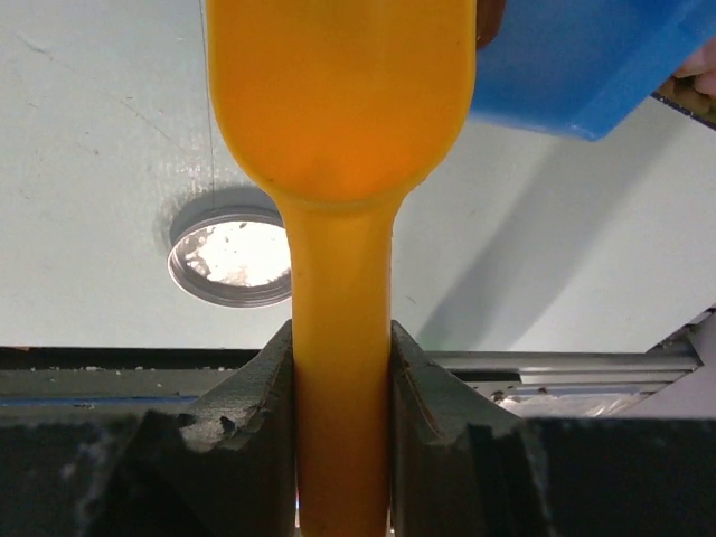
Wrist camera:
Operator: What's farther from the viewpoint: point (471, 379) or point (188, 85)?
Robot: point (471, 379)
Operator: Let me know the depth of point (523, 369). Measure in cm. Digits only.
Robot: 48.8
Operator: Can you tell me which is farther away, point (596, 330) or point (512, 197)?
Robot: point (596, 330)
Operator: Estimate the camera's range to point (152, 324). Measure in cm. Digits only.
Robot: 34.9
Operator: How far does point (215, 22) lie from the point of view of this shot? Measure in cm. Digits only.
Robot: 8.6
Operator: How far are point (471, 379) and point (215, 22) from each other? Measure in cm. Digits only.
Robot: 43.8
